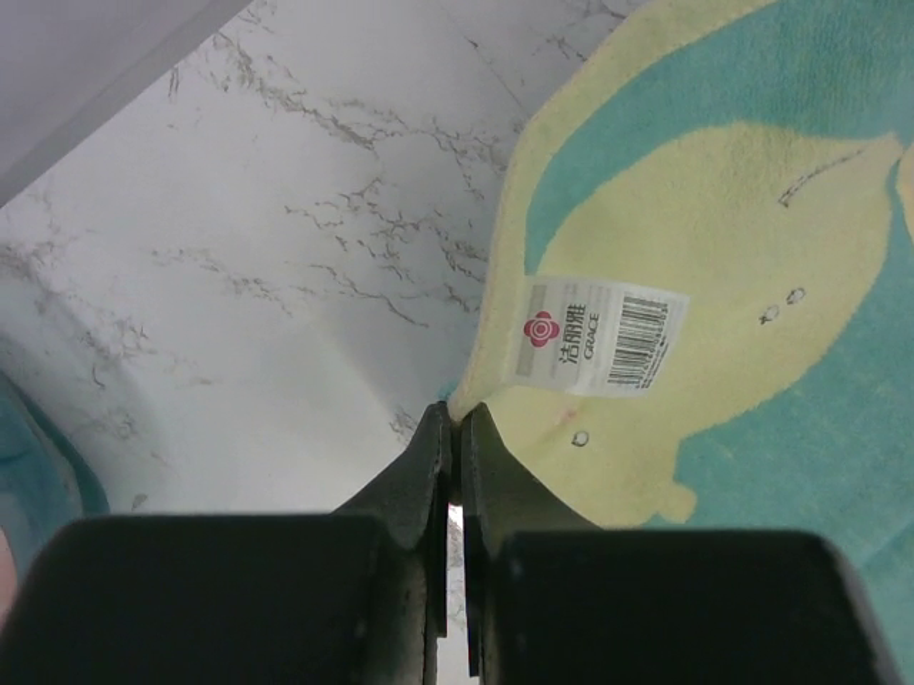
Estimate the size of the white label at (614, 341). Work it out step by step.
Physical size ~ 4.1 cm
Opposite edges: (519, 324), (669, 351)
Apparent size = sqrt((669 - 519)**2 + (351 - 324)**2) = 152 px
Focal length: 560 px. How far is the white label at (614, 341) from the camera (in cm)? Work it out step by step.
Distance from the camera = focal length * physical size / apparent size = 560 * 4.1 / 152 = 15.1 cm
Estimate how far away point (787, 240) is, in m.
0.25
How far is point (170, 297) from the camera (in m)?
0.30
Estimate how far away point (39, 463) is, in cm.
23.4
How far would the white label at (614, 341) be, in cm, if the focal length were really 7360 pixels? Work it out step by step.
Distance from the camera = focal length * physical size / apparent size = 7360 * 4.1 / 152 = 198.5 cm
